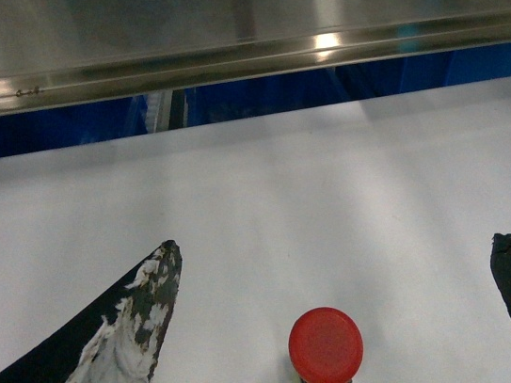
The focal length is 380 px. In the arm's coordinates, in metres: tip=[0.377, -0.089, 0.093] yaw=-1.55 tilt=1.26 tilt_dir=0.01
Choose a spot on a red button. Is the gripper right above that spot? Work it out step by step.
Red button: pixel (327, 343)
Where the gripper would land: (326, 363)
Offset right in the image ≈ 0.000 m
Offset up in the image ≈ 0.009 m
Image right, in the arm's axes = (cos(yaw), sin(yaw)) = (cos(-1.55), sin(-1.55)) = (0.021, -1.000)
Image up, in the arm's axes = (-sin(yaw), cos(yaw)) = (1.000, 0.021)
Move = offset right × image right + offset up × image up = 0.000 × (0.021, -1.000) + 0.009 × (1.000, 0.021) = (0.009, 0.000) m
New position = tip + move = (0.377, -0.089) + (0.009, 0.000) = (0.386, -0.089) m
Length of the move = √(0.009² + 0.000²) = 0.009 m
Lined up (within 0.02 m)? 0.009 < 0.02, so yes
